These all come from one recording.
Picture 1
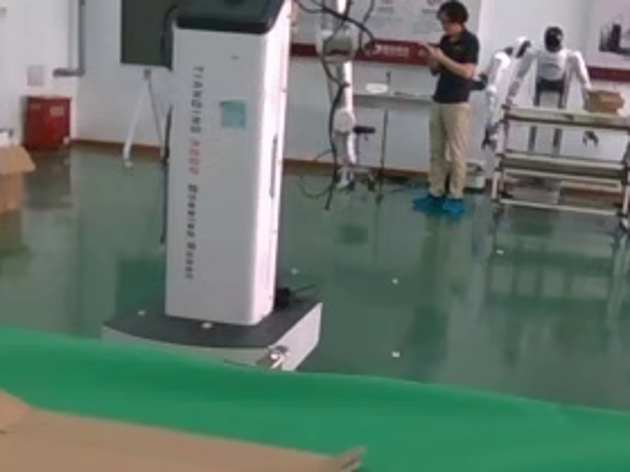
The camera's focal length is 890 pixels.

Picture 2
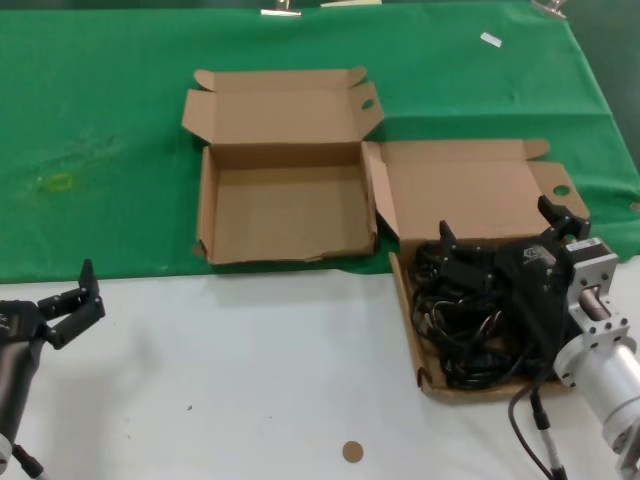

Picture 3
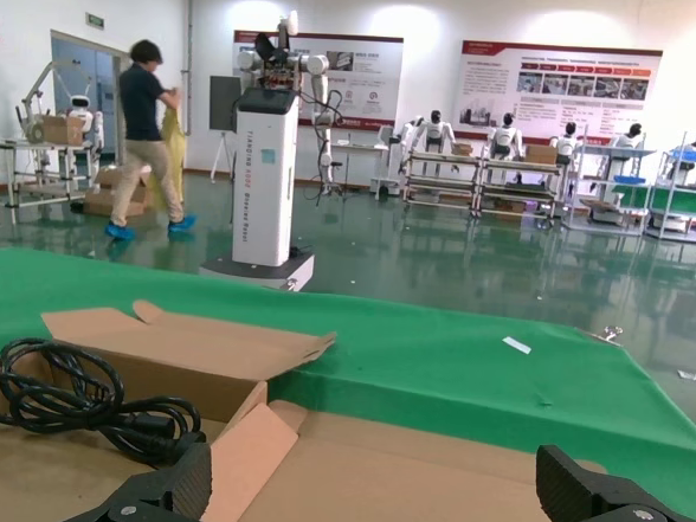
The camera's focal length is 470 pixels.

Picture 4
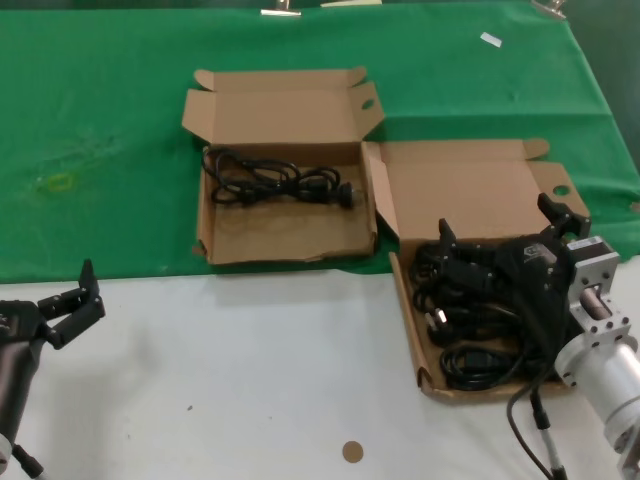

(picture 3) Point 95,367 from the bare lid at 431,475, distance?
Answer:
Roughly 1 foot
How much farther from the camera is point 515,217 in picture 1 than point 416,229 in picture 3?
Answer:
3 feet
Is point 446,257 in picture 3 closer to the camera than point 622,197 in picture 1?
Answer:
Yep
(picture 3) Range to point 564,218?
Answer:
Roughly 19 feet
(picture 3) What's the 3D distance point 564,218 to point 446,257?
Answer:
Roughly 8 feet
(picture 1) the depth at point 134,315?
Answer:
Roughly 9 feet
